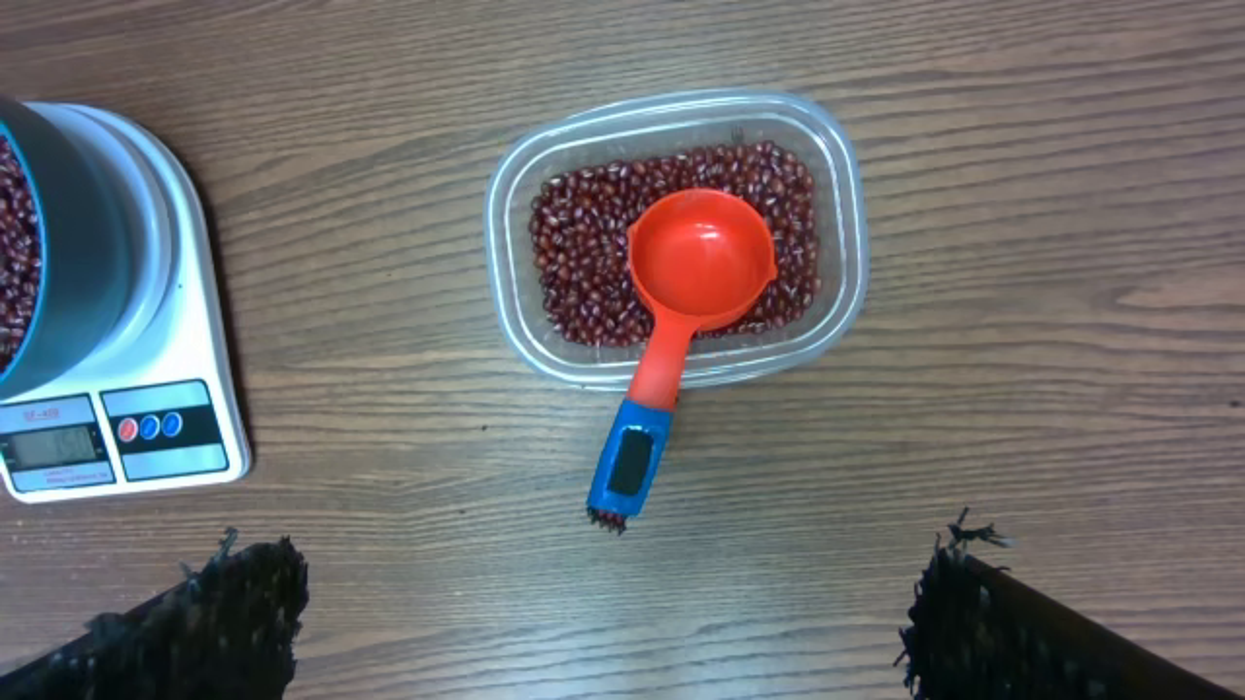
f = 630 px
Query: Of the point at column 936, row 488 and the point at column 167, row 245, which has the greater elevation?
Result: point at column 167, row 245
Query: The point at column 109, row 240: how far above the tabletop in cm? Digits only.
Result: 6.6
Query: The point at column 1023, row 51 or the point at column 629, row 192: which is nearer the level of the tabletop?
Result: point at column 1023, row 51
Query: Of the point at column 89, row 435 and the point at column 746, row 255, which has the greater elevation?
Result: point at column 746, row 255
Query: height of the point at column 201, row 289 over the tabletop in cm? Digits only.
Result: 2.2
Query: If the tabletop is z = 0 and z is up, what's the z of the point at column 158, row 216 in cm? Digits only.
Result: 3.7
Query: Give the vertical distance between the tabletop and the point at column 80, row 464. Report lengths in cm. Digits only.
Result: 1.7
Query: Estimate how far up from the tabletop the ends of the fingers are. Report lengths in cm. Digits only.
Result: 25.1
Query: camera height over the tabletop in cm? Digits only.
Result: 34.3
